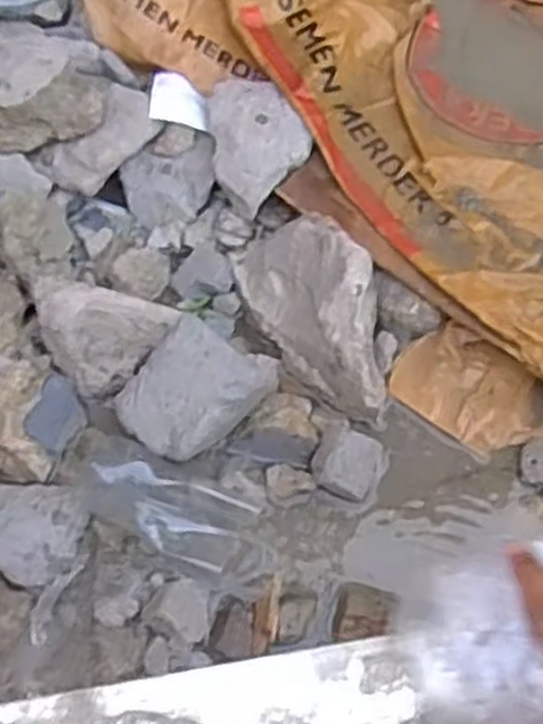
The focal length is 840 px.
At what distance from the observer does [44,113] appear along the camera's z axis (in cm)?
73.9

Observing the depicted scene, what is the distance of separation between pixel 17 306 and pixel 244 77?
0.307 m

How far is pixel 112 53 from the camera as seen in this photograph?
80.5 centimetres

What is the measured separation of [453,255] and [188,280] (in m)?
0.232

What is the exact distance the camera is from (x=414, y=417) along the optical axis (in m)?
0.695

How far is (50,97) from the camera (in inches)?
28.87

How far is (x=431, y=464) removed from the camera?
0.679 meters

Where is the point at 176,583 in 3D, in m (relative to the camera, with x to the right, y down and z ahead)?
(-0.070, 0.163, 0.626)

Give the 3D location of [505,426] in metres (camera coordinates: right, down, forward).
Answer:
(0.194, 0.054, 0.692)

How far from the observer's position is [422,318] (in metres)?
0.722

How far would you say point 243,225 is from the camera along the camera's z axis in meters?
0.760

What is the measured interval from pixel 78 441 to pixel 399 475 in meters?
0.256

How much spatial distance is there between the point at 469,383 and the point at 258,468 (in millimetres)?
194

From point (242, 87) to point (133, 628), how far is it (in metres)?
0.483

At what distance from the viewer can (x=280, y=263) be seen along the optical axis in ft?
2.336

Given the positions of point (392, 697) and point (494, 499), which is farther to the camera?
point (494, 499)

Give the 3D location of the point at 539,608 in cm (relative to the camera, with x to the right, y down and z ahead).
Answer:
(9.7, 8.9, 30.0)

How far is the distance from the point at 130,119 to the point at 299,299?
0.747ft

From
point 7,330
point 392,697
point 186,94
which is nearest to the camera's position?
point 392,697

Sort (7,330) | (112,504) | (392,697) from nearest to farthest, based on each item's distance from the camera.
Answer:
1. (392,697)
2. (112,504)
3. (7,330)

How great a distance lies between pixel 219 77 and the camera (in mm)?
821

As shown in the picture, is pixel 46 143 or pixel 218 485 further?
pixel 46 143
